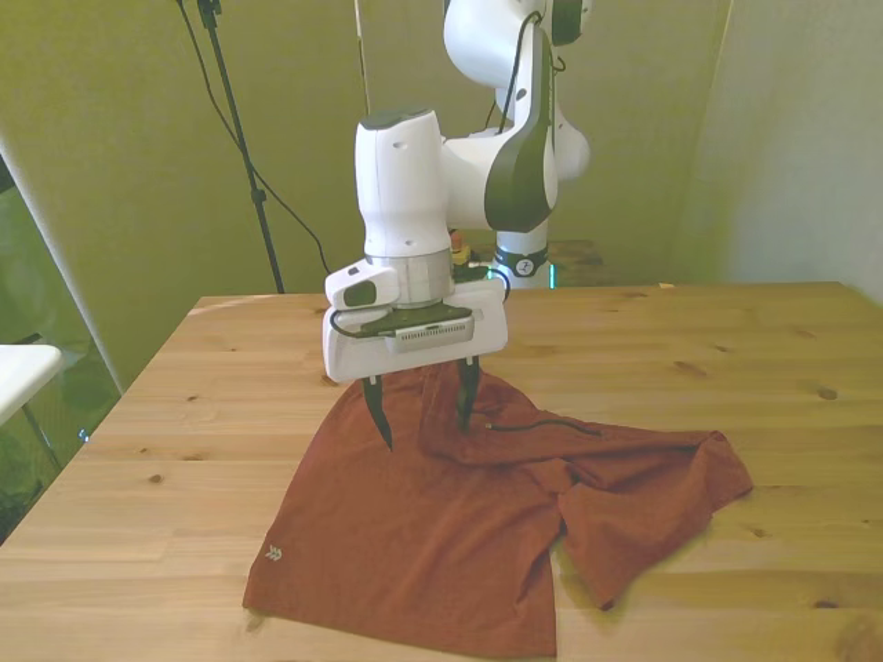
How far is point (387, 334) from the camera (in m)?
0.548
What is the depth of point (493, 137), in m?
0.545
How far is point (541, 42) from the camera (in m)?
0.590
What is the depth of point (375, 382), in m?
0.569
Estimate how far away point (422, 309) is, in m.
0.537
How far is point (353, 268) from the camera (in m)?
0.547
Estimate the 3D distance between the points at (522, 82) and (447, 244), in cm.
19.9
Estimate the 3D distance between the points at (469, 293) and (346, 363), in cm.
14.6
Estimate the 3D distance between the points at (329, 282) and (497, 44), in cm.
33.2
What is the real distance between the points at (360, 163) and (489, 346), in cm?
23.3
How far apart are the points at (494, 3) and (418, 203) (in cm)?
29.8
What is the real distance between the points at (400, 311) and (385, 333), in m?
0.030
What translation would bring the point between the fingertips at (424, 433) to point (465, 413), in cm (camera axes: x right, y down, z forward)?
4.7, -2.5, -0.6
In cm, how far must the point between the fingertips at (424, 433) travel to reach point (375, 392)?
8.7
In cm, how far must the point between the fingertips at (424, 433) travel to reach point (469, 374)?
8.9
